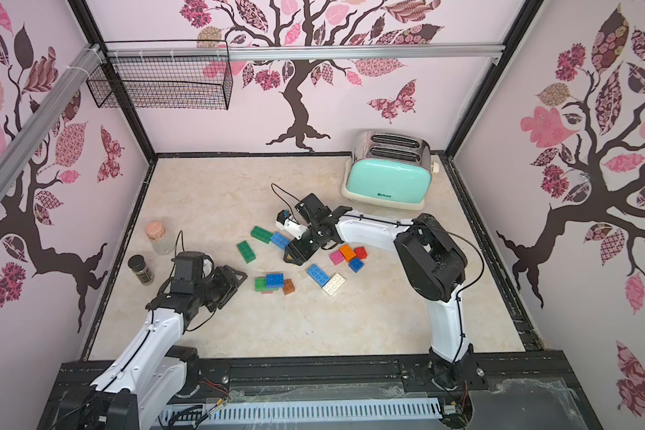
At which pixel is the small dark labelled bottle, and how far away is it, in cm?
(137, 262), 83.8 cm
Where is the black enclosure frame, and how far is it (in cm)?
(68, 401), 40.5 cm
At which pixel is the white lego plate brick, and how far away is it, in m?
(333, 284), 0.886 m
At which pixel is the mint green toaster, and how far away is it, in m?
(392, 170), 0.957 m
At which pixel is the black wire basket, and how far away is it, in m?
(196, 85), 0.832 m
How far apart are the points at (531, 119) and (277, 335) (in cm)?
91.0
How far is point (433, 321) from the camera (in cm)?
61.4
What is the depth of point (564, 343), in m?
0.708
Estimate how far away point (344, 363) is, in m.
0.783
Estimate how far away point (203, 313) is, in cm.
85.7
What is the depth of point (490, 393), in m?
0.734
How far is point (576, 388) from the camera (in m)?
0.743
